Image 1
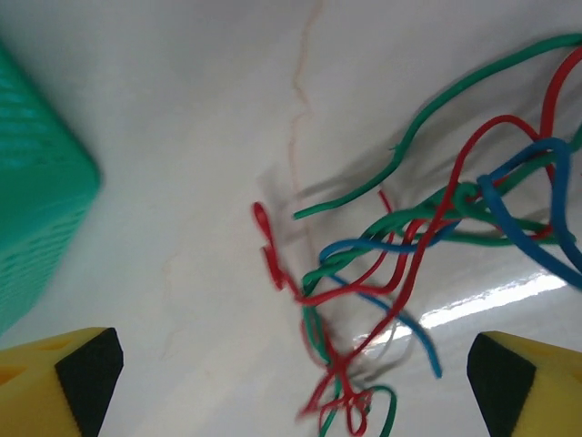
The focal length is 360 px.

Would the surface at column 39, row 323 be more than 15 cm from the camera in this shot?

yes

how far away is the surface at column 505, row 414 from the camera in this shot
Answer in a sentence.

It's about 7.9 cm away.

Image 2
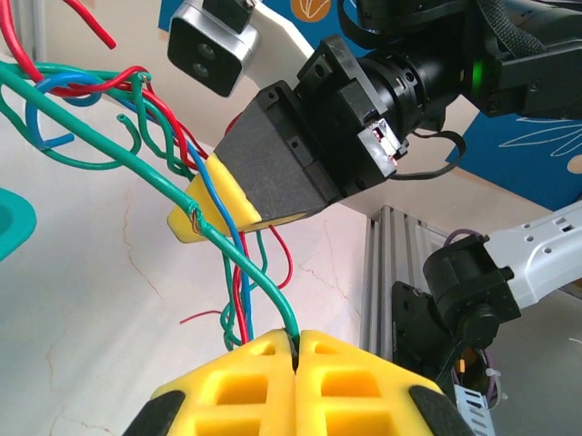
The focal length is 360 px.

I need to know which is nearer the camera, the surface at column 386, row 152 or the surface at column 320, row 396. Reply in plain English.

The surface at column 320, row 396, by the look of it.

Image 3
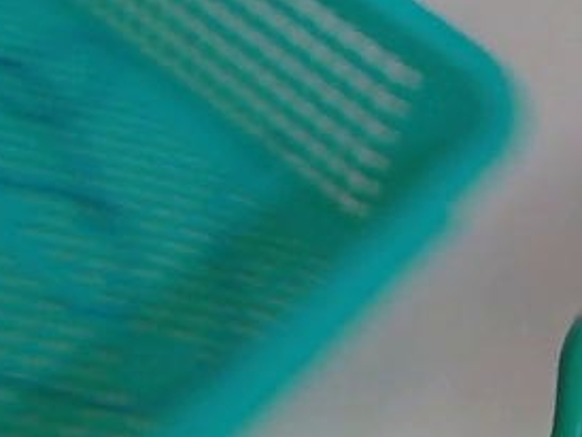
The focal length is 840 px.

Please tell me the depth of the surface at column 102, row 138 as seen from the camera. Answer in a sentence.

I'd say 38.2 cm.

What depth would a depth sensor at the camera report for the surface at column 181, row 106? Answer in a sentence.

The surface at column 181, row 106 sits about 39.2 cm away.

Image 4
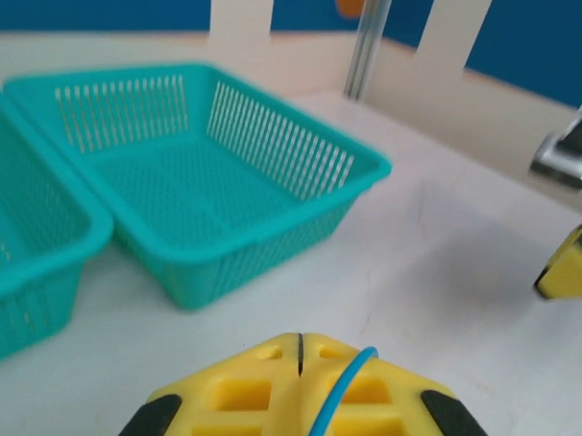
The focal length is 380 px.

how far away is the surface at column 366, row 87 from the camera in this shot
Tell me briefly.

Looks like 89.2 cm.

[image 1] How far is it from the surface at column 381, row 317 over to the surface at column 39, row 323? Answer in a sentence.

It's about 33.8 cm.

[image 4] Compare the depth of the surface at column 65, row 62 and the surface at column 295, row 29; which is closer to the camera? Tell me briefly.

Looks like the surface at column 65, row 62.

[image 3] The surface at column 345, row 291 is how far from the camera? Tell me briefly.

Depth: 22.7 cm.

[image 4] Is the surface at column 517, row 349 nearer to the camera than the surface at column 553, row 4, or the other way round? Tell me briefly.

the surface at column 517, row 349

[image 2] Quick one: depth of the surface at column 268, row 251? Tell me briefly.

Around 46.3 cm.

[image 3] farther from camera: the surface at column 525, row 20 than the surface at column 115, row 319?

yes

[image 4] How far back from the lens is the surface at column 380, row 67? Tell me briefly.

Roughly 85.2 cm from the viewpoint.

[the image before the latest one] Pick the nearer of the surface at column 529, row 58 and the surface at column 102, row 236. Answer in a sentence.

The surface at column 102, row 236 is nearer.

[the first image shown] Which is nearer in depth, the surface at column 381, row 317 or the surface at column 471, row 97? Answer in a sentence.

The surface at column 471, row 97 is nearer the lens.

